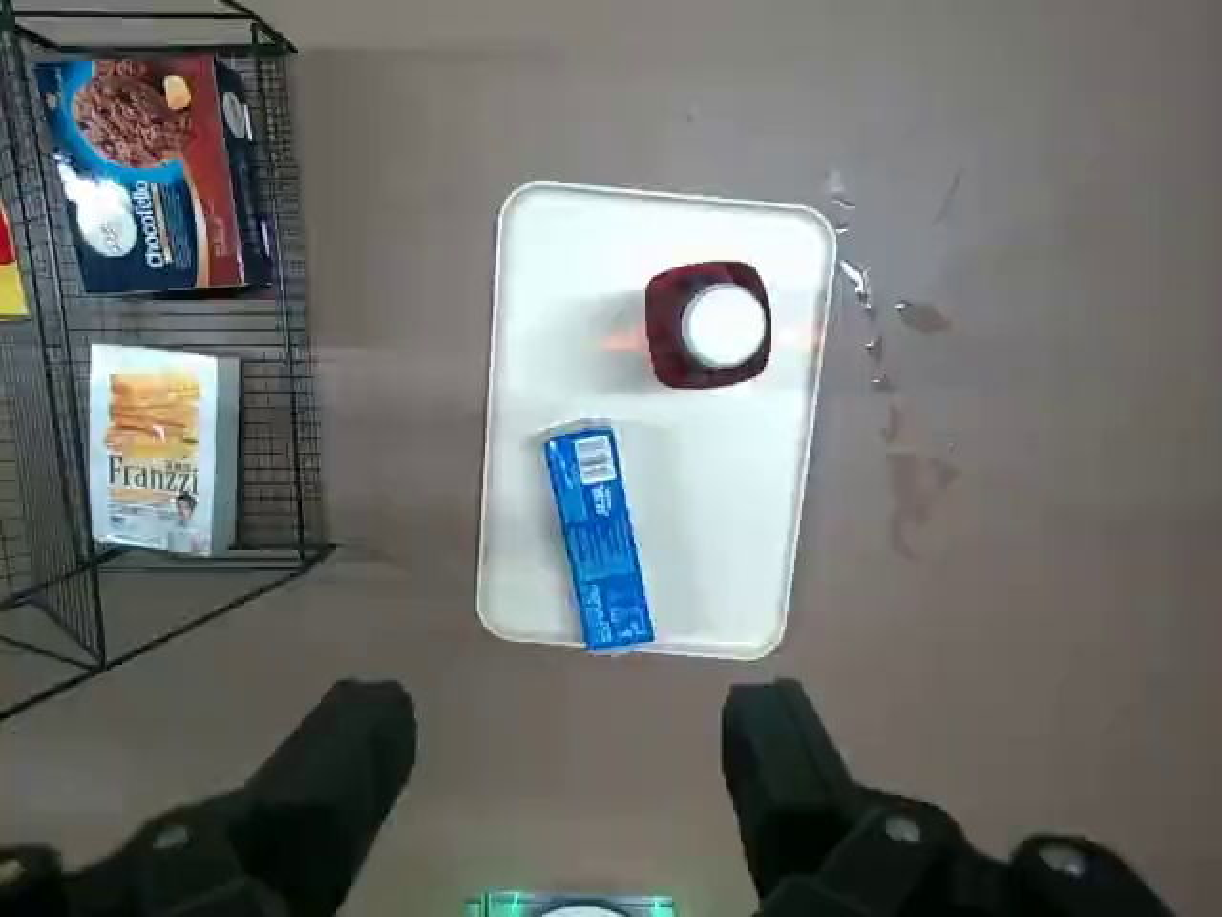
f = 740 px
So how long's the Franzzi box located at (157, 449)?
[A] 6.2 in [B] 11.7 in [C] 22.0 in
A
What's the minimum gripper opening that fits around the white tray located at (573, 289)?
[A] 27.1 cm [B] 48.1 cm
A
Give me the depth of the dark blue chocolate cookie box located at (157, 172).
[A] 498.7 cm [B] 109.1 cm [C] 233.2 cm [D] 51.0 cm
D
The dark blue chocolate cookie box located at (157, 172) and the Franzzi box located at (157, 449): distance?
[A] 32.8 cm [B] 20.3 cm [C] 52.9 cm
B
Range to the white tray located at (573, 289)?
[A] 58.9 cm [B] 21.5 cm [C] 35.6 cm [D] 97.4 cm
A
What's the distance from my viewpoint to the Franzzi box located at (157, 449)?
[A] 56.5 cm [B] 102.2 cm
A
